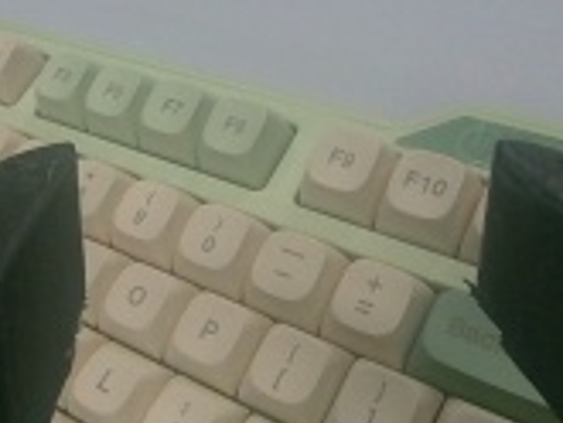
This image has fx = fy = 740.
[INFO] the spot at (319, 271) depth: 15.2cm
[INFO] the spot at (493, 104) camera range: 21.4cm
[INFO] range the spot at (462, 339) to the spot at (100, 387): 7.3cm
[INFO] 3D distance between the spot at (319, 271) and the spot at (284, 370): 2.1cm
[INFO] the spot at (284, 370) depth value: 14.6cm
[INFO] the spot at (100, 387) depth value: 15.2cm
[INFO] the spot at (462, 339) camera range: 13.9cm
